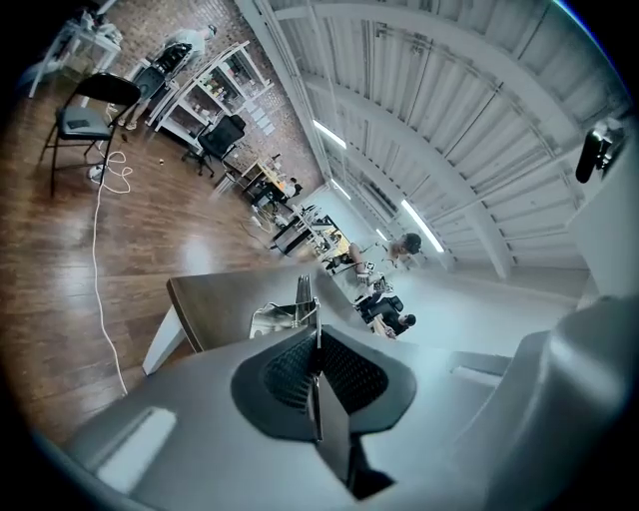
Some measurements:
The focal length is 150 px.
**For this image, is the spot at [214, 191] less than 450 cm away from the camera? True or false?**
True.

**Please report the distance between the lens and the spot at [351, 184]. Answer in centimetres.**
~517 cm.

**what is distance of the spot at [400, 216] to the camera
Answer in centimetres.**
~429 cm.

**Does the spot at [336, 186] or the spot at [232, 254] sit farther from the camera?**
The spot at [336, 186].

